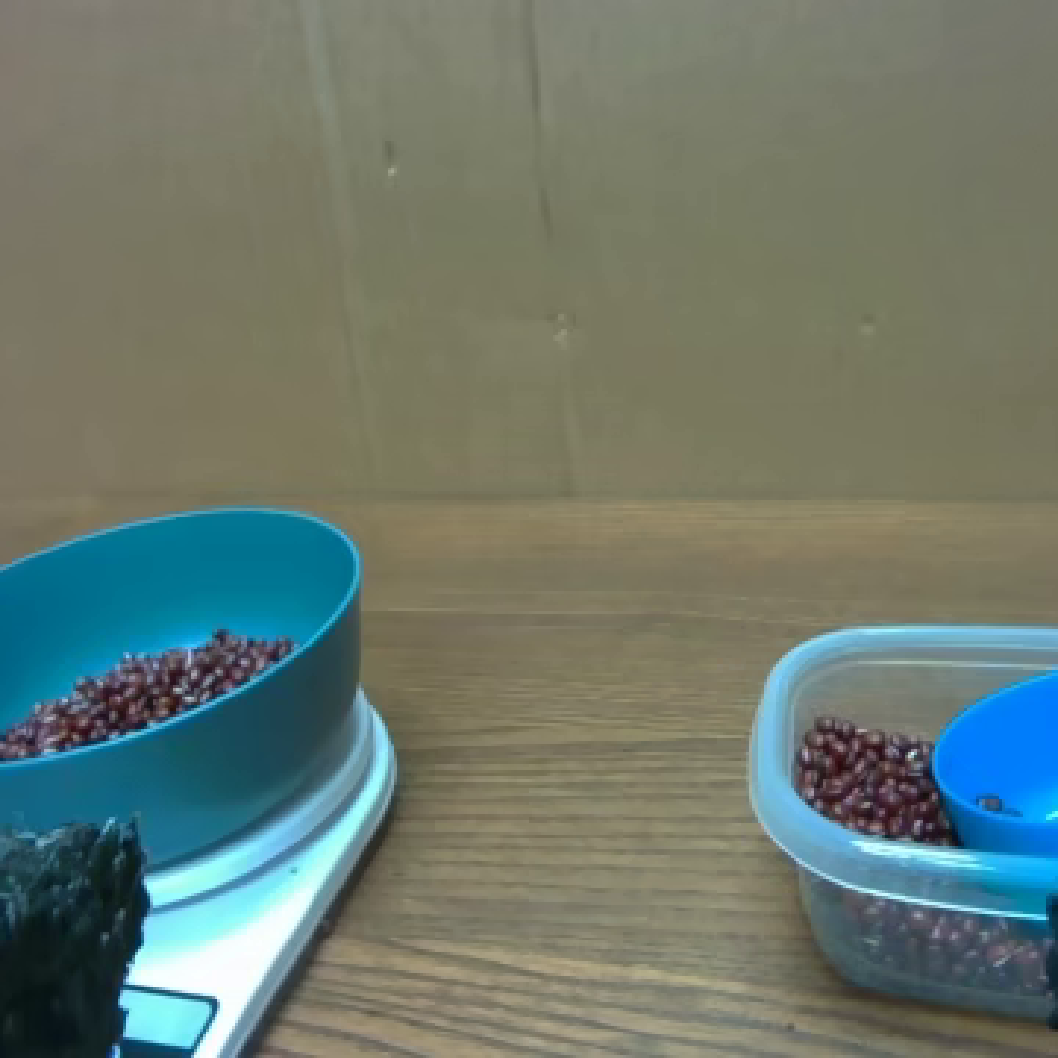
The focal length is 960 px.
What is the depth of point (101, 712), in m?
0.36
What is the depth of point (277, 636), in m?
0.41
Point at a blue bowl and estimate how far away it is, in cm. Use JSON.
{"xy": [130, 589], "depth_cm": 40.4}
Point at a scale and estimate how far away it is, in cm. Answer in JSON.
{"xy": [248, 897], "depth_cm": 31.4}
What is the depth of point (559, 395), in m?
0.63
